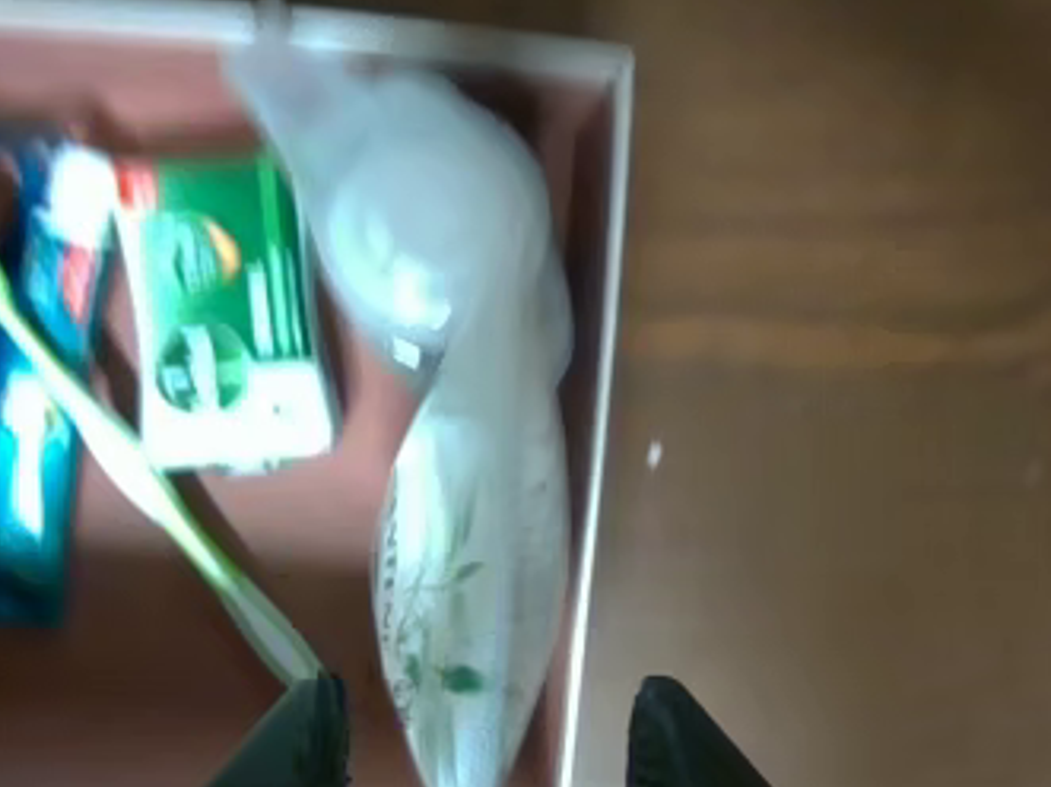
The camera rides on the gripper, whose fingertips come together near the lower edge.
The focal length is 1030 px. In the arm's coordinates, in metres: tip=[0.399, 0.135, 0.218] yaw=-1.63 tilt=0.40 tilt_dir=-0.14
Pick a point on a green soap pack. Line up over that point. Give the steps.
Green soap pack: pixel (217, 249)
Spot straight below the gripper: (461, 469)
Error right in the picture ~ -0.070 m
Error up in the picture ~ 0.066 m
Picture right, in the arm's axes = (cos(yaw), sin(yaw)) = (cos(-1.63), sin(-1.63)) = (-0.059, -0.998)
Picture up, in the arm's axes = (-sin(yaw), cos(yaw)) = (0.998, -0.059)
Move = error right * picture right + error up * picture up = -0.070 * (-0.059, -0.998) + 0.066 * (0.998, -0.059) = (0.070, 0.066) m
Goal = tip + move = (0.399, 0.135) + (0.070, 0.066) = (0.469, 0.201) m
Length of the move = sqrt(0.070**2 + 0.066**2) = 0.096 m
Lined up to begin with (within 0.02 m)? 0.096 >= 0.02, so no
